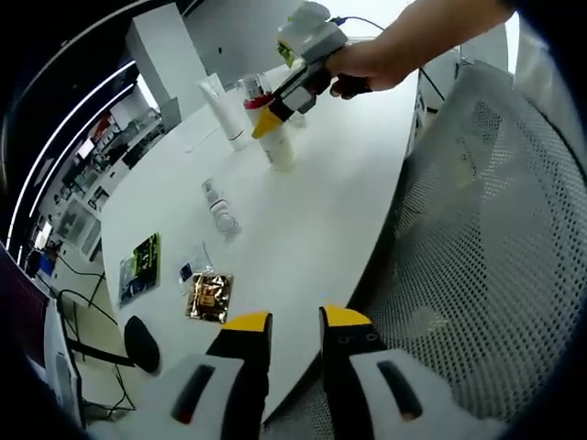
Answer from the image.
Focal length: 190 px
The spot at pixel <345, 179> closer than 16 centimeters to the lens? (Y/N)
N.
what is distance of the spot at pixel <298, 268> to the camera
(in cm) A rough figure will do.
I'd say 21 centimeters.
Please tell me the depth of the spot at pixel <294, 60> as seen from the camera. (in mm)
Roughly 1000 millimeters.
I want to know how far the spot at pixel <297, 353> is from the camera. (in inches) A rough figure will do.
6 inches from the camera.
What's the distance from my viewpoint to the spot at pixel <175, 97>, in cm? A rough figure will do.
I'd estimate 145 centimeters.
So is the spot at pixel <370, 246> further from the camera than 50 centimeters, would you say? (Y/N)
N.
